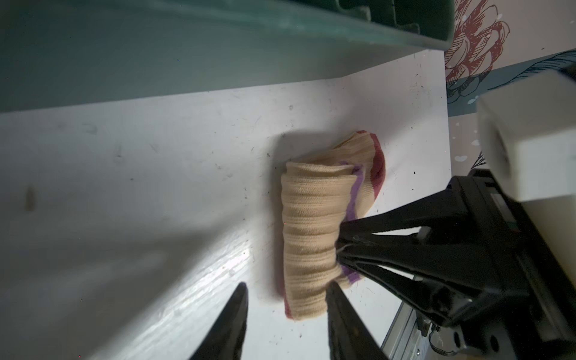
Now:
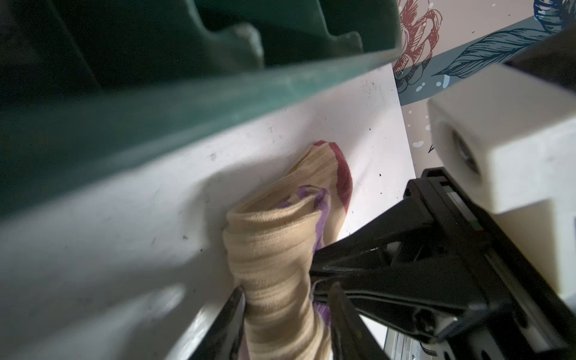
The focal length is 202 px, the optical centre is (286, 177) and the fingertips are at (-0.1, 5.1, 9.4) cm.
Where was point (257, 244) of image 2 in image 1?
[303, 185]
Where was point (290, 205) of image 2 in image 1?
[333, 165]
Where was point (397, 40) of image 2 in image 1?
[449, 35]
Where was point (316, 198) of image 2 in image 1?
[354, 167]
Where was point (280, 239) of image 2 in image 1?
[321, 186]
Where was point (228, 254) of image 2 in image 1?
[282, 189]
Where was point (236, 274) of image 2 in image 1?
[284, 203]
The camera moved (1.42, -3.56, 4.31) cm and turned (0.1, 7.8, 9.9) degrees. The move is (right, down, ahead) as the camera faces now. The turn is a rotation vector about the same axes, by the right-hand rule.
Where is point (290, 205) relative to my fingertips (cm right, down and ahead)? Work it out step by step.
In image 1: (333, 165)
Lens distortion: small, but non-square pixels can throw off triangulation
Depth ≈ 11.1 cm
Right of the camera = (x − centre x) × depth ÷ focal length = (290 − 286) × 11.1 ÷ 202 = 0.2 cm
Down from the camera = (y − centre y) × depth ÷ focal length = (205 − 177) × 11.1 ÷ 202 = 1.5 cm
From the fingertips = (right, down, depth) − fingertips = (0.2, 1.5, 11.1) − (-0.1, 5.1, 9.4) = (0.3, -3.6, 1.7) cm
Would closing now pinch that exact spot? no
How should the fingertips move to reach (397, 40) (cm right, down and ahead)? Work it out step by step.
In image 1: (449, 35)
Lens distortion: small, but non-square pixels can throw off triangulation
Depth ≈ 10.7 cm
Right of the camera ≈ 5.9 cm
Down from the camera ≈ -6.8 cm
From the fingertips = (right, down, depth) − fingertips = (5.9, -6.8, 10.7) − (-0.1, 5.1, 9.4) = (6.0, -11.9, 1.3) cm
Would closing now pinch that exact spot? no
